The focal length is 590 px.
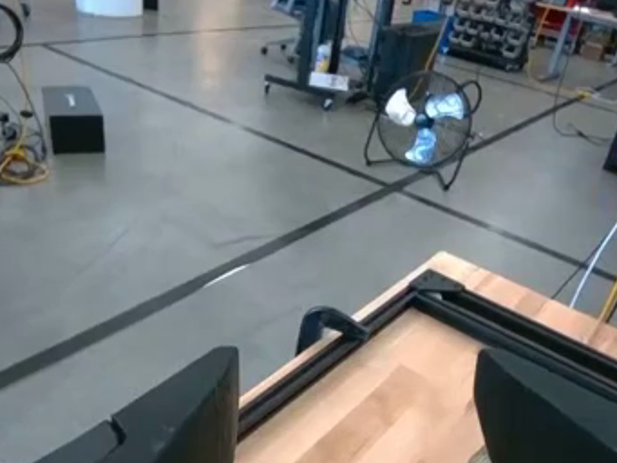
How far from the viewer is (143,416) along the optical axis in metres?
0.074

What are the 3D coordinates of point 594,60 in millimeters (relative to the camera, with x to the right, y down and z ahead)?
(2850, -1699, 5931)

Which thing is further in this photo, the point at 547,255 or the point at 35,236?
the point at 547,255

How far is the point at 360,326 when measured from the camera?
2.305 feet

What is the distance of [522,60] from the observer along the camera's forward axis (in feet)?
18.493

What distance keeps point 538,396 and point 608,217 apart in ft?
12.042

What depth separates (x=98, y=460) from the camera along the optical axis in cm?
6.2

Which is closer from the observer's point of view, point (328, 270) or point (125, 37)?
point (328, 270)

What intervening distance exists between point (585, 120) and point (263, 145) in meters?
3.067

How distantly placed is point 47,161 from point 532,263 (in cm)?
247.6

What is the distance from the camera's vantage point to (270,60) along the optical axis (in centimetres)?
522.6

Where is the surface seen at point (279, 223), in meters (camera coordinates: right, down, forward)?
(-0.138, -0.035, 2.770)

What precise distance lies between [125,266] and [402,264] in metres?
1.176

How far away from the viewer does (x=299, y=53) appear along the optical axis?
13.946ft

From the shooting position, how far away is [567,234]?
3081mm

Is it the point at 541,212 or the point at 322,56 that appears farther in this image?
the point at 322,56

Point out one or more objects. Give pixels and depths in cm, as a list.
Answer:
- standing fan [426,120]: 349.7 cm

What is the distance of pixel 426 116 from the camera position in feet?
11.450
